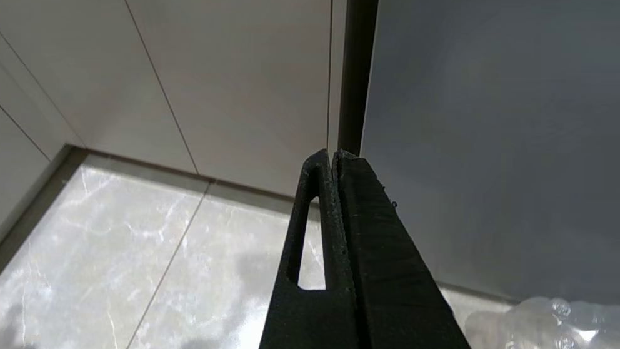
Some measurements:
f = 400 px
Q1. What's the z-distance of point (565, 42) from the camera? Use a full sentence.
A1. Relative to the camera, point (565, 42) sits at a depth of 0.383 metres.

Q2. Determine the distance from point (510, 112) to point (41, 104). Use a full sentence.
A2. Measured in 3D, the distance from point (510, 112) to point (41, 104) is 0.959 metres.

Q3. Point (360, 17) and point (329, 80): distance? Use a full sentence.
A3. The direct distance between point (360, 17) and point (329, 80) works out to 0.112 metres.

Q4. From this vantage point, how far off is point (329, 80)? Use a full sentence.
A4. The camera is separated from point (329, 80) by 0.621 metres.

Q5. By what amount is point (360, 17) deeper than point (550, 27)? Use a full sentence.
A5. The depth of point (360, 17) exceeds that of point (550, 27) by 0.163 metres.

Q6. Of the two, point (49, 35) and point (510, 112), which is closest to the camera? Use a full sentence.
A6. Between point (49, 35) and point (510, 112), the one that comes first in depth is point (510, 112).

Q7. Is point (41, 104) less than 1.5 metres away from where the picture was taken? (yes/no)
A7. Yes

